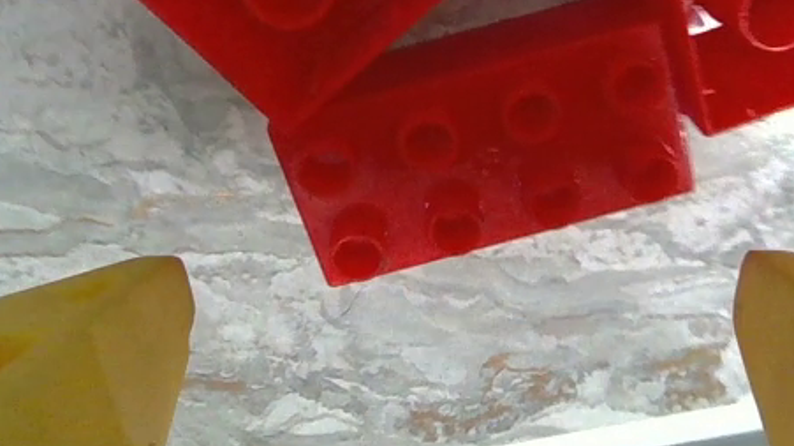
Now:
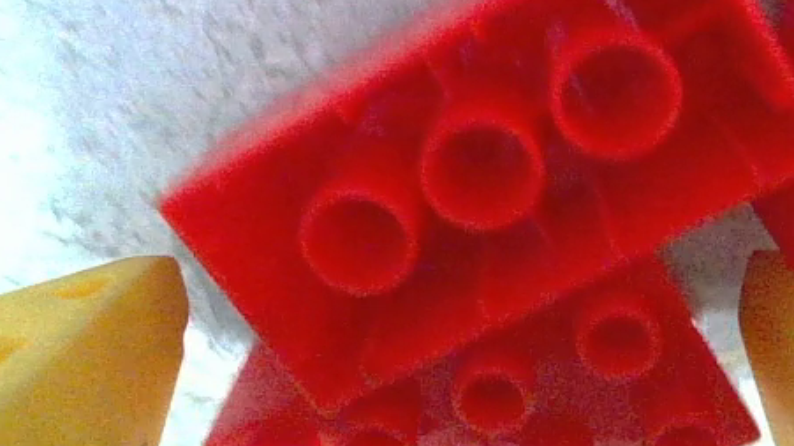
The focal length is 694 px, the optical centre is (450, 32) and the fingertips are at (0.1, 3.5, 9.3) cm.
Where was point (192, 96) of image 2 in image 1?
out of view
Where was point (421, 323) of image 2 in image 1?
[351, 44]
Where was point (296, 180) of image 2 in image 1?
out of view
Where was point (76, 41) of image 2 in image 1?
out of view
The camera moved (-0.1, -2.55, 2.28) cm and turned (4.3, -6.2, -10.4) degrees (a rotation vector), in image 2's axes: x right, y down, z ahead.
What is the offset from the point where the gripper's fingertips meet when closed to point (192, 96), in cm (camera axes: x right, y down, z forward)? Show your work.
In image 1: out of view, so can't triangulate
Depth by eye ~ 9.6 cm
Right of the camera = (x - centre x) * depth / focal length = (192 - 450) * 9.6 / 694 = -3.6 cm
Down from the camera = (y - centre y) * depth / focal length = (96 - 32) * 9.6 / 694 = 0.9 cm
From the fingertips = (right, down, depth) - fingertips = (-3.6, 0.9, 9.6) - (0.1, 3.5, 9.3) = (-3.7, -2.6, 0.3) cm
Would the fingertips close on that exact spot? no
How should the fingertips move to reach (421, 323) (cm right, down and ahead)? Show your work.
In image 1: (351, 44)
Lens distortion: small
Without the rotation = (351, 44) rotated by (-4.3, 6.2, 10.4) degrees = (421, 84)
Parallax in y = 84 - 323 = -239 px
Pixels from centre = 84 - 32 = 52 px
Depth = (focal length * move down - pixels from centre * move ahead) / parallax = (694 * (-2.55) - 52 * 2.28) / (-239) = (-1769.7 - 118.56) / (-239) = -1888.26 / (-239) = 7.9 cm
Right of the camera = (x - centre x) * depth / focal length = (421 - 450) * 7.9 / 694 = -0.3 cm
Down from the camera = (y - centre y) * depth / focal length = (323 - 32) * 7.9 / 694 = 3.3 cm
From the fingertips = (right, down, depth) - fingertips = (-0.3, 3.3, 7.9) - (0.1, 3.5, 9.3) = (-0.4, -0.2, -1.4) cm
Would the fingertips close on that exact spot? yes
